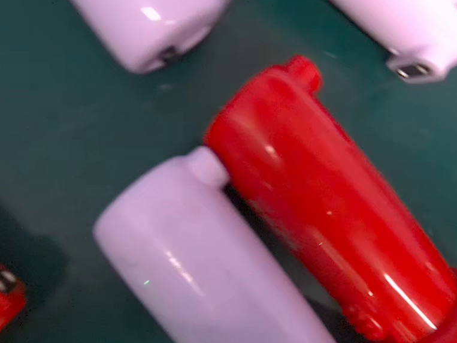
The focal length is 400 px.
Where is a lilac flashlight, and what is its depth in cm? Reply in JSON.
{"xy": [231, 313], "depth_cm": 10.5}
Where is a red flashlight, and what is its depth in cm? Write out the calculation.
Pixel: (351, 214)
Edges: (328, 291), (416, 221)
Apparent span = √((416 − 328)² + (291 − 221)²) = 112 px
True span ≈ 3.3 cm
Distance = focal length × true span / apparent span = 400 × 3.3 / 112 = 11.8 cm
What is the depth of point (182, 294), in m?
0.103
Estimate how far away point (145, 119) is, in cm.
13.2
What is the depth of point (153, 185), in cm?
10.4
